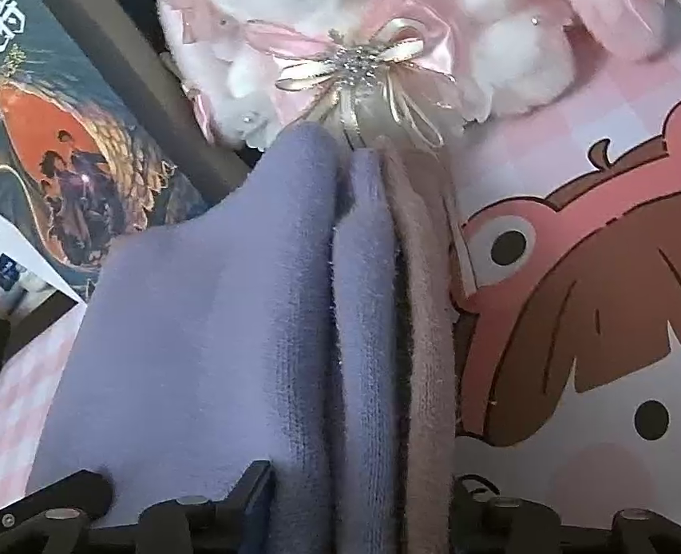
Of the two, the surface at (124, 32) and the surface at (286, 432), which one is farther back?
the surface at (124, 32)

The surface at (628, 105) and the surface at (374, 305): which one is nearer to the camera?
the surface at (374, 305)

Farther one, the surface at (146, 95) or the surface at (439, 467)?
the surface at (146, 95)

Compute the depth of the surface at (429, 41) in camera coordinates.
211mm

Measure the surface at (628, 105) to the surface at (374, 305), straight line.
135mm

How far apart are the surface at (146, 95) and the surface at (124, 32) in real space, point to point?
43mm

